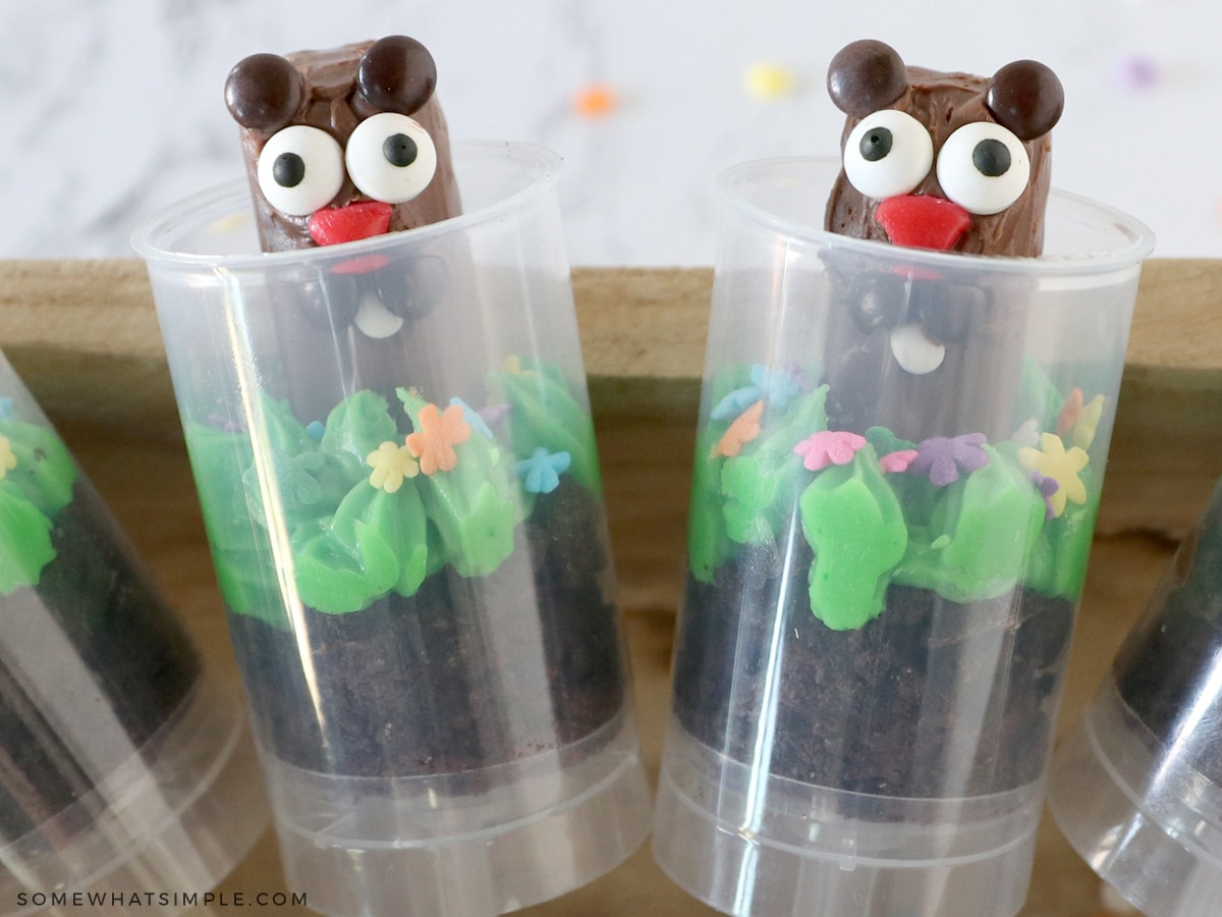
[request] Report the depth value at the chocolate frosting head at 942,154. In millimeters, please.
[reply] 221 mm.
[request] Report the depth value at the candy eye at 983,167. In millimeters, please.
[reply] 219 mm.
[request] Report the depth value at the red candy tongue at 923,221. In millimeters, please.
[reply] 222 mm.
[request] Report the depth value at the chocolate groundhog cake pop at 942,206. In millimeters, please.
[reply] 222 mm.
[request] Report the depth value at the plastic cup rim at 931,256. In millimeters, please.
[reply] 217 mm.
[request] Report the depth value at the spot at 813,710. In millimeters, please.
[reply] 235 mm.
